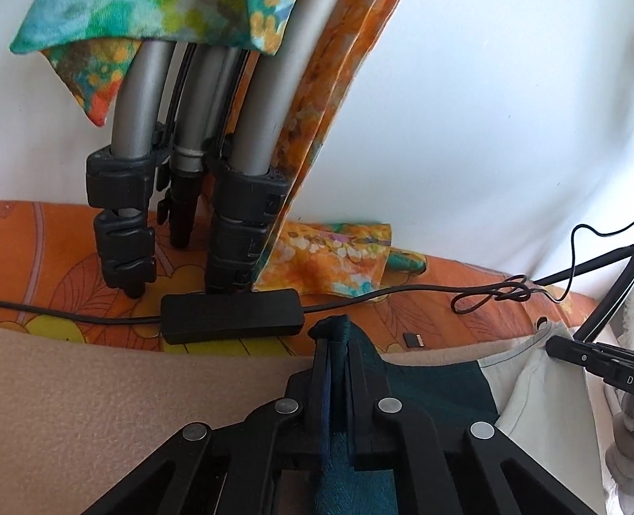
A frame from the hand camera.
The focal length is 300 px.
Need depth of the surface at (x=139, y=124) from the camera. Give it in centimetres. Looks like 7.4 cm.
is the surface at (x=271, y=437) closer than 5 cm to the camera no
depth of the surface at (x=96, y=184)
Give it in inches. Around 3.0 in.
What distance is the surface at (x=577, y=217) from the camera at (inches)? Roughly 9.8 in.
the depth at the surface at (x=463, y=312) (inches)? It's roughly 8.3 in from the lens.
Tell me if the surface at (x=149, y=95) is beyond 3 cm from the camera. yes
